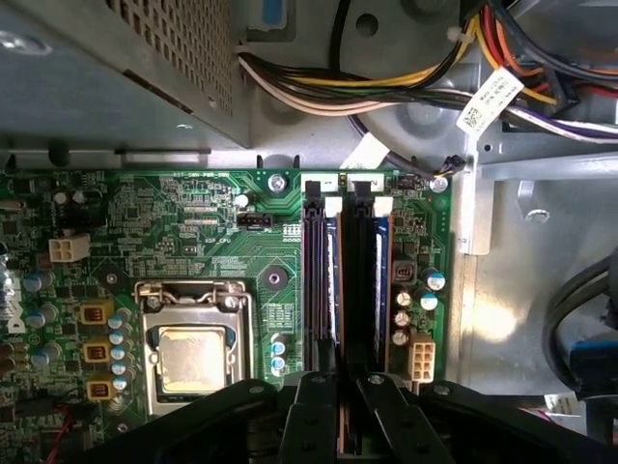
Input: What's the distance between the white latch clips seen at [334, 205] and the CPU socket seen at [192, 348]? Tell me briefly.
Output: ~94mm
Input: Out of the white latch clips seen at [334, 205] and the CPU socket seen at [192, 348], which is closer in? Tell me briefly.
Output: The white latch clips is nearer the lens.
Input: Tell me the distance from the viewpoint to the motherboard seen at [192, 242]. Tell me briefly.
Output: 172mm from the camera.
